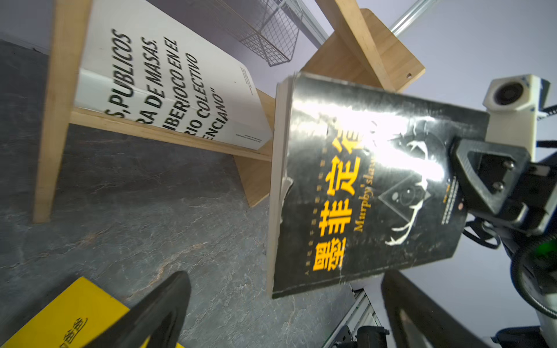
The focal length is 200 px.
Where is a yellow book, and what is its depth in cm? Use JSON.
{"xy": [84, 311], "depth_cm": 24.0}
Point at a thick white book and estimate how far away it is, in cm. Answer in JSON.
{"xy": [157, 77], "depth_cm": 20.1}
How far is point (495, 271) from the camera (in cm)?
56.8
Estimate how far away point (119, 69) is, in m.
0.174
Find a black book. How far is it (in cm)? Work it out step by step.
Location: (368, 210)
Edge pixels: (344, 282), (385, 91)
Size in pixels = sqrt((385 - 344)^2 + (282 - 91)^2) = 195 px
Physical size ≈ 13.6 cm
Distance = focal length * physical size / size in pixels = 200 * 13.6 / 195 = 13.9 cm
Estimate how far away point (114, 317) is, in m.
0.256
